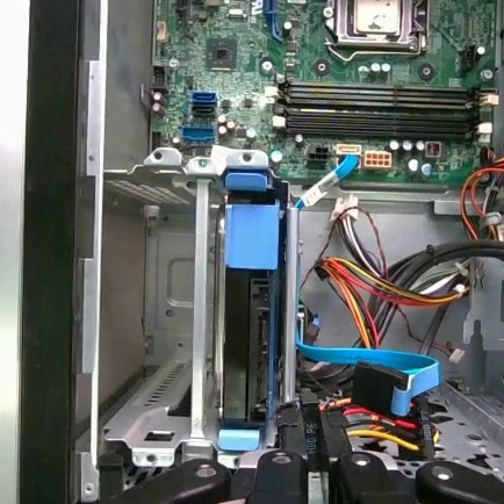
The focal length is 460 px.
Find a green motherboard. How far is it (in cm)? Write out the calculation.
Location: (326, 64)
Edges: (154, 74), (494, 76)
Size in the image = sqrt((494 - 154)^2 + (76 - 74)^2) = 340 px
Actual size: about 24.3 cm
Distance = focal length * actual size / size in the image = 460 * 24.3 / 340 = 32.9 cm
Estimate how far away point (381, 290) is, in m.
0.27
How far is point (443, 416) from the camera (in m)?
0.29
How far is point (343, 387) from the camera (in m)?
0.28
